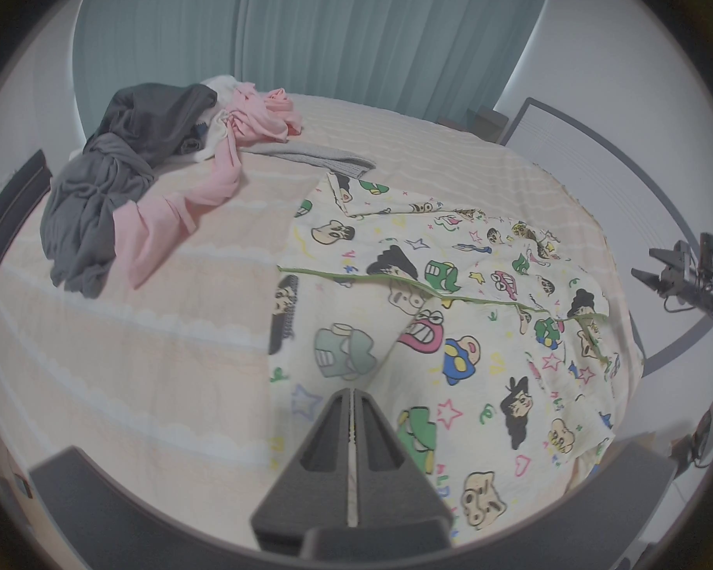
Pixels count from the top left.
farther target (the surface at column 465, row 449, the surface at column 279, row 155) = The surface at column 279, row 155.
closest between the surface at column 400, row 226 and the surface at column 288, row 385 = The surface at column 288, row 385.
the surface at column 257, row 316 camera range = 5.6 in.
